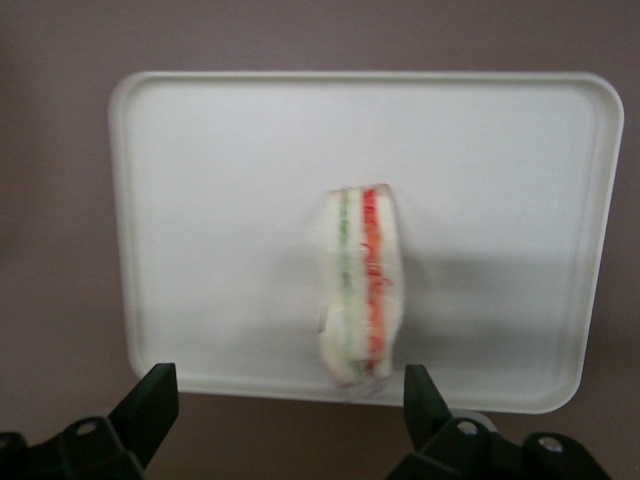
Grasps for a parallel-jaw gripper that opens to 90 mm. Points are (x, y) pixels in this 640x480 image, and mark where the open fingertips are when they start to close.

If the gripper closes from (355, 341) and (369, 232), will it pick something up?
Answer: No

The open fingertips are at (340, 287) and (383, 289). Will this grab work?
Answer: No

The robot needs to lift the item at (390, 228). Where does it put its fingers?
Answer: [[309, 285], [415, 284]]

